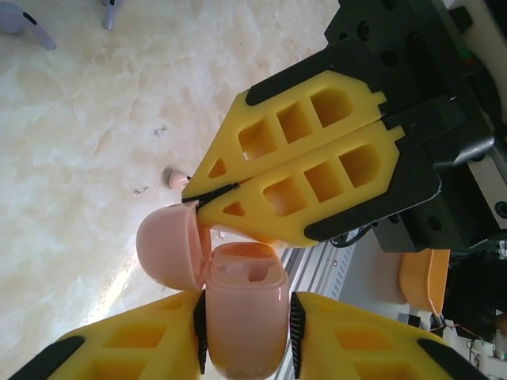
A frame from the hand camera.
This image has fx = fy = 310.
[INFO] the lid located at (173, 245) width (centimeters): 2.2
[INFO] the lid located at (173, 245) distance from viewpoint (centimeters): 8.4
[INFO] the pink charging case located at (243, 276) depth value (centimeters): 7.9
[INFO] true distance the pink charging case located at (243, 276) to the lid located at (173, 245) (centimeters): 2.1
